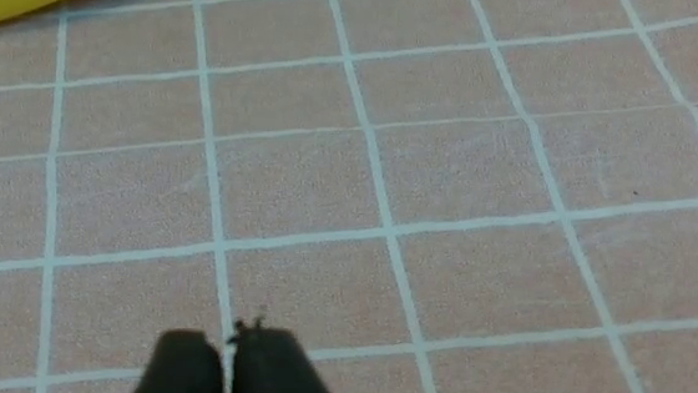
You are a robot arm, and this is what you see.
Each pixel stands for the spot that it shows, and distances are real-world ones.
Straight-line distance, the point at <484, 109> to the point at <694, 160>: 60 millimeters.
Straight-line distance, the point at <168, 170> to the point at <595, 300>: 123 millimeters.
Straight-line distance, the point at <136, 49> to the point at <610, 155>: 154 millimeters.
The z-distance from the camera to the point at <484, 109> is 352 millimeters.
